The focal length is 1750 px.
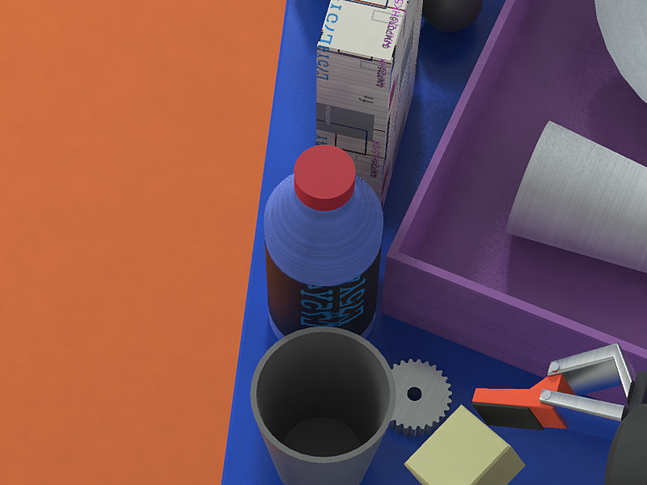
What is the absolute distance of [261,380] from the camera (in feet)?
2.89

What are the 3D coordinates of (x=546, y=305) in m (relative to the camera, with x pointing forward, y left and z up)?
(0.997, -0.127, -0.036)

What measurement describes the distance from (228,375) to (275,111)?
2.878 feet

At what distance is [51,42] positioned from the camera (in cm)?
208.6

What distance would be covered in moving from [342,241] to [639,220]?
18.4cm

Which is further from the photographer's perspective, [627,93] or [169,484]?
[169,484]

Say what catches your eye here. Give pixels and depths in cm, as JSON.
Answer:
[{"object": "box", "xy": [367, 82], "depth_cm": 88.3}, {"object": "gear", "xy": [427, 394], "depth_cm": 96.1}]

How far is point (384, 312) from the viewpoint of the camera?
1.00 metres

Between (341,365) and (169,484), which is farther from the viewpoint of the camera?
(169,484)

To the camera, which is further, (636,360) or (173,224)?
(173,224)

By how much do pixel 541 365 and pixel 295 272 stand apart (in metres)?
0.17

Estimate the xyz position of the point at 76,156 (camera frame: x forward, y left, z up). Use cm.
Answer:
(201.8, 28.5, 9.9)

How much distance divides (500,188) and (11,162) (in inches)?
42.86

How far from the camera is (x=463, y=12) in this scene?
1053 millimetres

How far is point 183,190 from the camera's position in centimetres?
200.0

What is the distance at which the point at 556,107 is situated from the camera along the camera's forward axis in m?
1.05

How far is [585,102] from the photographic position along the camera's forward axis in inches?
41.61

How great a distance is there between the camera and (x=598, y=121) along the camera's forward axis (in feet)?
3.45
